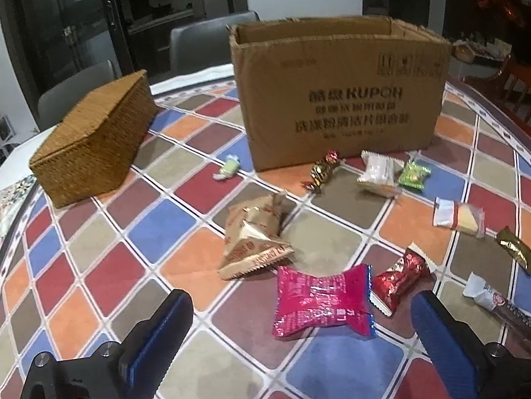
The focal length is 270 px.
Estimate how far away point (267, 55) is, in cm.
21.2
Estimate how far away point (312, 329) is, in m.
0.196
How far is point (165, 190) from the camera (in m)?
0.311
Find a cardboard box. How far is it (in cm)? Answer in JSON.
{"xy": [347, 85], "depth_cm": 24.8}
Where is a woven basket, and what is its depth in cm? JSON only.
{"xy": [87, 154], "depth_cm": 27.1}
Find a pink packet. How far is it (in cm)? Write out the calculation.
Pixel: (310, 301)
Edges: (278, 300), (367, 300)
Size in the image = 367 - 278 = 89 px
Real size ≈ 6.7 cm
Depth = focal length × real size / size in the image = 270 × 6.7 / 89 = 20.3 cm
